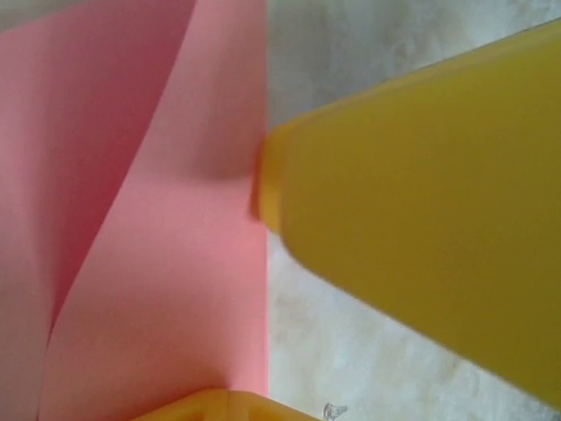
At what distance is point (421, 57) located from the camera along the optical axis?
16.5 cm

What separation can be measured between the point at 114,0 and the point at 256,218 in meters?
0.05

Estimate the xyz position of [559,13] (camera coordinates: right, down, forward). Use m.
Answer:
(0.157, -0.112, 0.309)

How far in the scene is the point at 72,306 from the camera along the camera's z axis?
7.0cm

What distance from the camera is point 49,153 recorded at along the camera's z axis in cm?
6.6

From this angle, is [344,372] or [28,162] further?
[344,372]

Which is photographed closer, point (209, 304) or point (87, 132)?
point (87, 132)

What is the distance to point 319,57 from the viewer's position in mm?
120

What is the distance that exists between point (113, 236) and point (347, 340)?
0.08m

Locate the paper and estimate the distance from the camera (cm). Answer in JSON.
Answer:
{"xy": [141, 252], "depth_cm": 7.9}

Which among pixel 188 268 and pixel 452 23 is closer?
pixel 188 268

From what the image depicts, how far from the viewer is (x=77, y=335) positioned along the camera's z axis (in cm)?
7.1

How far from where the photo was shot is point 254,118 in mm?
99

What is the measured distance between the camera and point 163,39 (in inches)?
3.15

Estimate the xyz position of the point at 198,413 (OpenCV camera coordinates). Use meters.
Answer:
(-0.013, 0.033, 0.079)

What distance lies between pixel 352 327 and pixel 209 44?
0.280ft

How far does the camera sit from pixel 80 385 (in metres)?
0.07
